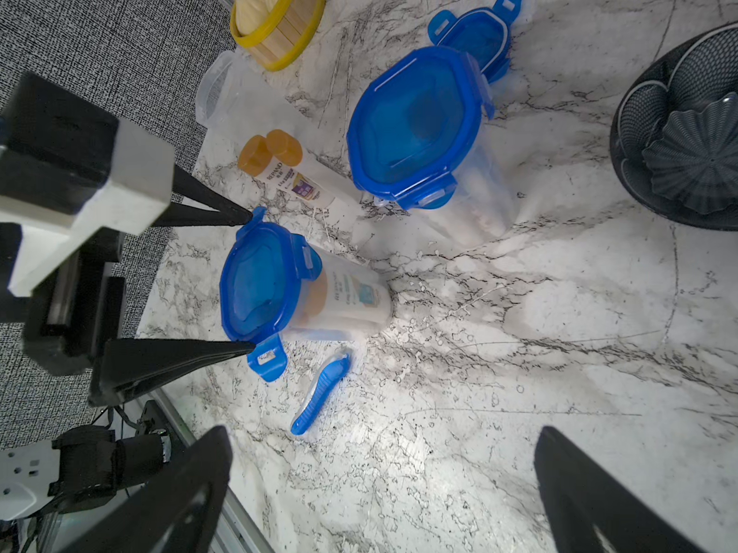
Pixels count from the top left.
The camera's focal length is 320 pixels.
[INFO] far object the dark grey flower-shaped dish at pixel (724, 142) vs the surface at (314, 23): the surface at (314, 23)
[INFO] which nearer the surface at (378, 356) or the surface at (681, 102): the surface at (681, 102)
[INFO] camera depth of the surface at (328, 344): 377 mm
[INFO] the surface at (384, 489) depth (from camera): 302 mm
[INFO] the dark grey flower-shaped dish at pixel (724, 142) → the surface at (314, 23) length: 542 mm
